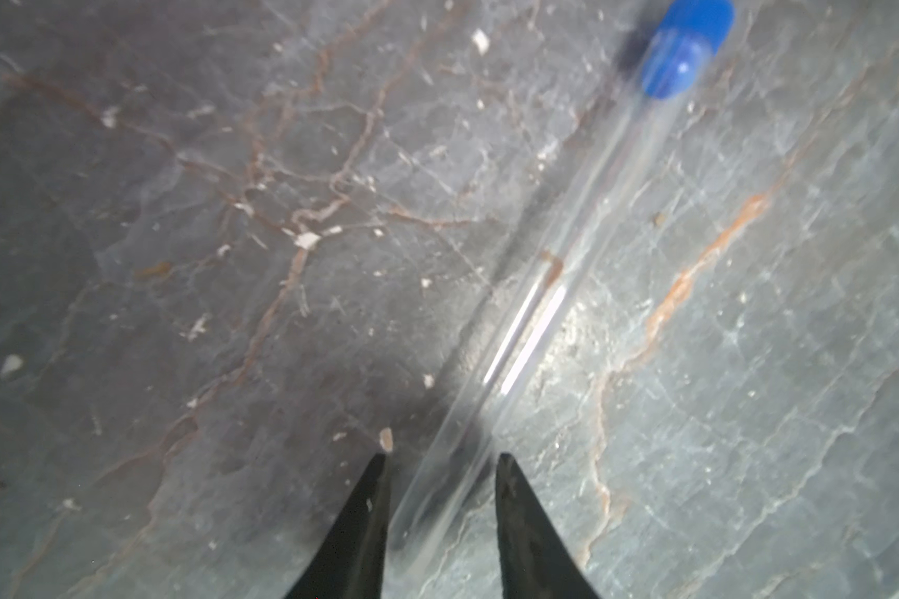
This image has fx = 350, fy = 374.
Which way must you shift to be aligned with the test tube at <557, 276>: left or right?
right

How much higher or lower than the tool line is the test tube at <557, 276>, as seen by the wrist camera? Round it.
4 centimeters up

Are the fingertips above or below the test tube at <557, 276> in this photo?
below

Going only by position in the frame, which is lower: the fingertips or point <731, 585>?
point <731, 585>

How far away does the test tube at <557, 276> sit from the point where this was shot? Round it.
about 10 centimeters

